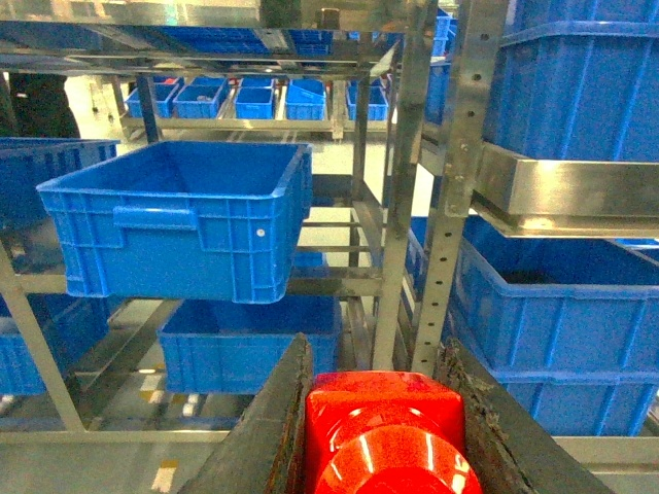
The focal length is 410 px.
(1) depth from camera for the red block at 386,437
In inches, please.
Solution: 2.7 inches
(2) How far does the surface at 514,90 lie from the point of view of this shot? In inches, please.
Solution: 22.5 inches
(3) The surface at 596,89 is how far from the camera? In inches, please.
Solution: 18.9 inches
